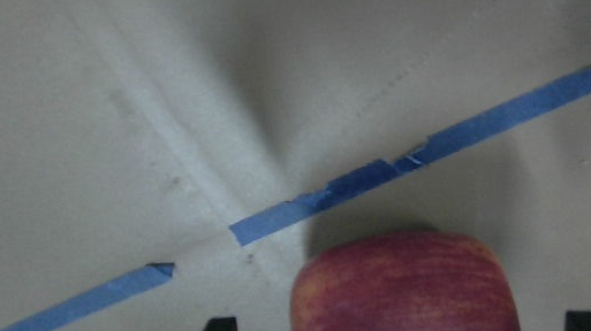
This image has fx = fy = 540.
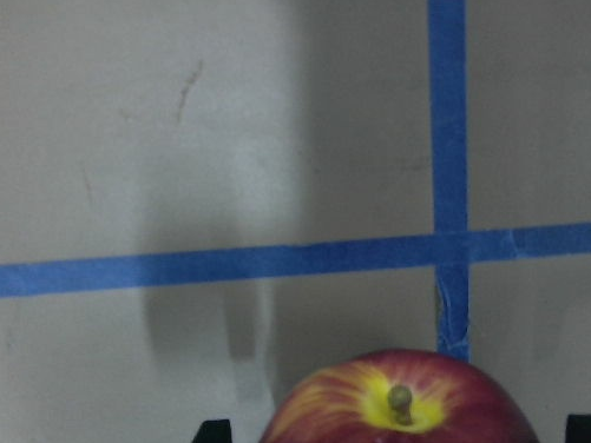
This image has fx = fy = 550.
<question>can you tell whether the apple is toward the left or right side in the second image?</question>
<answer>Right.</answer>
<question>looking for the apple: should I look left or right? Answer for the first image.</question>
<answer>Right.</answer>
